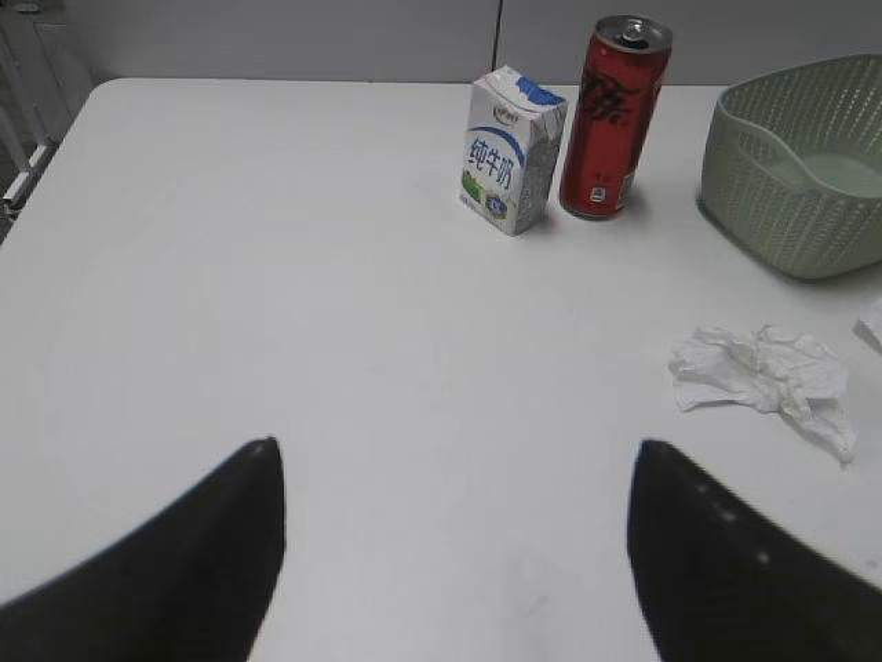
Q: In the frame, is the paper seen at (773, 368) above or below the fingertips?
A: The paper seen at (773, 368) appears above the fingertips in the frame.
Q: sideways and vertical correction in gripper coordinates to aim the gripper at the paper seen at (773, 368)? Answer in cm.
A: It's 20.2 centimeters to the right and 11.4 centimeters down.
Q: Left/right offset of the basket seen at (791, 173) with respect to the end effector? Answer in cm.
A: Best guess: 22.4 centimeters to the right.
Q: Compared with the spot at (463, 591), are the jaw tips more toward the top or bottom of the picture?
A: The jaw tips are nearer the top of the picture than the spot at (463, 591).
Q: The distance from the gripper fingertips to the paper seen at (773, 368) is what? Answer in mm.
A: approx 366 millimeters
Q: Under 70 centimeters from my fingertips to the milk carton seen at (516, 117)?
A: Yep
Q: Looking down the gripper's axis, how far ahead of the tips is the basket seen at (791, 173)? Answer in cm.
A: 34.8 centimeters ahead.
